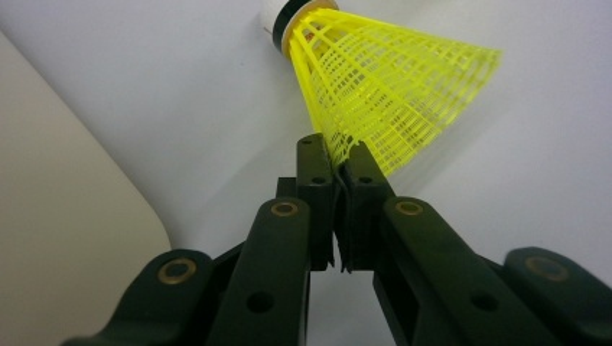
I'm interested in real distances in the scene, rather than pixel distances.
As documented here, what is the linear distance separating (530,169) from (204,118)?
14.0 centimetres

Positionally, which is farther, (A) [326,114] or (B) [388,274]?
(A) [326,114]

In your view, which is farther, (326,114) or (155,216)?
(155,216)

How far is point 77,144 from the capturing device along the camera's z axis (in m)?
0.13

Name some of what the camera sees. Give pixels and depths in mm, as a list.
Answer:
- white plastic bin (65,238): 132 mm

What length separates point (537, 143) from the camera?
0.425ft

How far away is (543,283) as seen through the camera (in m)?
0.05

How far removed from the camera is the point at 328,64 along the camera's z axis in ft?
0.31

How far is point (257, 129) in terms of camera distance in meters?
0.14

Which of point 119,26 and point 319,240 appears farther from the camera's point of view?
point 119,26

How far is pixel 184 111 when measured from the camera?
0.14 meters

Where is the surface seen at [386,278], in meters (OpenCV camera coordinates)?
(0.020, 0.027, 0.079)

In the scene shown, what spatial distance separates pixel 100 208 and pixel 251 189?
6.4 centimetres

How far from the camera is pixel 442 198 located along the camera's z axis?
0.13 metres

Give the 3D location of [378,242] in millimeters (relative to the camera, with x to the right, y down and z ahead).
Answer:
(19, 18, 83)

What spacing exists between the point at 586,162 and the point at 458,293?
0.12m

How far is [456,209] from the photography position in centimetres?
13.1

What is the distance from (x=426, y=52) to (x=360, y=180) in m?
0.04
